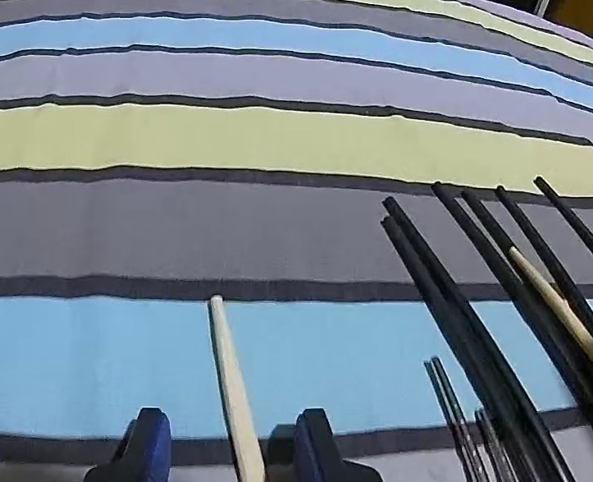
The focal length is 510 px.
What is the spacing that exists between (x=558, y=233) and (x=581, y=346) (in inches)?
2.45

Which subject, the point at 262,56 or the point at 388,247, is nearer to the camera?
the point at 388,247

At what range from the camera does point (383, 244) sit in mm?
178

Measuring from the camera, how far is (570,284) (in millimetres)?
182

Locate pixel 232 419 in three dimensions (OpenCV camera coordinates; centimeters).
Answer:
(-1.6, 4.6, 12.4)

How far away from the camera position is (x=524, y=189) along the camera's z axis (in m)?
0.220

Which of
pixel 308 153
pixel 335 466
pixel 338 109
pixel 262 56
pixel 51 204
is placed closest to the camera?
pixel 335 466

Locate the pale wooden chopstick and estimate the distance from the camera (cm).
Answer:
[242, 434], 12.1 cm

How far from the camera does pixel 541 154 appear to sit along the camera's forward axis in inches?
9.66

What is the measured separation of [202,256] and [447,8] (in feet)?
1.108

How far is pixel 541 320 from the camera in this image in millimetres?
168

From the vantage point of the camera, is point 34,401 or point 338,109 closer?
point 34,401

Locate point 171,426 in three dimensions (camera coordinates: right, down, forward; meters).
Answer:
(-0.032, 0.047, 0.120)

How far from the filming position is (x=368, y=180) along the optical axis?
20.0 cm

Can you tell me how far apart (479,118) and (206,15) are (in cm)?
17.0

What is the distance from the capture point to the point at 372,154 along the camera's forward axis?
0.696 ft

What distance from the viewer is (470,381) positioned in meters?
0.147

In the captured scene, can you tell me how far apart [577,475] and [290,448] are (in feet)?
0.310
